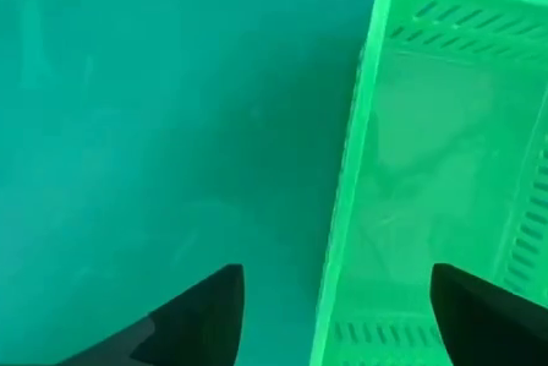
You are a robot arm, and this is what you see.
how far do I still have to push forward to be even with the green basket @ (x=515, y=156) 8.2cm ahead.
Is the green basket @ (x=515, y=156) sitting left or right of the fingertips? Looks like right.
